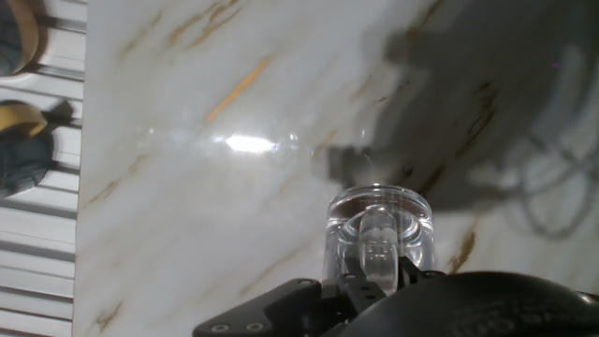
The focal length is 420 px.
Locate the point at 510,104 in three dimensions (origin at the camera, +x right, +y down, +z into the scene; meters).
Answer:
(0.194, -0.063, 0.403)

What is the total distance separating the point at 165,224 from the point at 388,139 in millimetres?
235

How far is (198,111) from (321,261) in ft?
0.625

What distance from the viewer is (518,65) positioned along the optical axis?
1.305ft

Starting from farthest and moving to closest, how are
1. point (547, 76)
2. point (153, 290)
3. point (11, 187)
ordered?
point (153, 290), point (547, 76), point (11, 187)

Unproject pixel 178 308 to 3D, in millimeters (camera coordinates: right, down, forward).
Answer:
(-130, 141, 433)

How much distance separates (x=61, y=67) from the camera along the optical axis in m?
0.402

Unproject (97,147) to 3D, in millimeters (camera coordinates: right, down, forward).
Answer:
(-200, -22, 410)

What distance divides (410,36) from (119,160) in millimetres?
301

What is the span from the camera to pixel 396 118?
40.5 cm

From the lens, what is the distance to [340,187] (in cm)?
41.5

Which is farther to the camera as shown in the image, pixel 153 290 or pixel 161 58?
pixel 153 290

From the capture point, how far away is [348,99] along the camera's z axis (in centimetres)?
40.2

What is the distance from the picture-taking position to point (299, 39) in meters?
0.394

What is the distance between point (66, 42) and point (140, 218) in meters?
0.179

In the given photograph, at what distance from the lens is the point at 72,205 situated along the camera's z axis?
1.381ft

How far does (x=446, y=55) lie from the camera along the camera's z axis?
396 millimetres

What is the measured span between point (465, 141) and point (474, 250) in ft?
0.360

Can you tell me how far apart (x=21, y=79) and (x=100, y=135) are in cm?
9.1

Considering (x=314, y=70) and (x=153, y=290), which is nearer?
(x=314, y=70)

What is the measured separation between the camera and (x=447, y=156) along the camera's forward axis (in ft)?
1.348

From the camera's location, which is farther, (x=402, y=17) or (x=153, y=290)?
(x=153, y=290)

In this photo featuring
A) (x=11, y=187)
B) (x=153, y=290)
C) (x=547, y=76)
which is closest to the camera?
(x=11, y=187)
